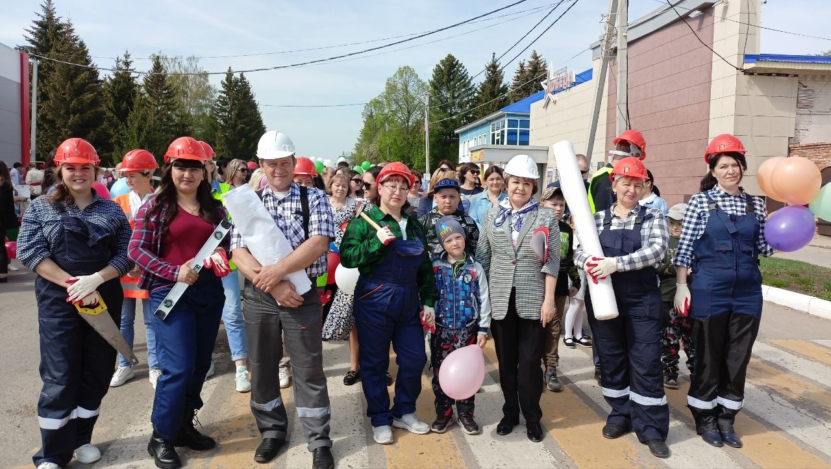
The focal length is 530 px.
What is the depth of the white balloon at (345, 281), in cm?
452.3
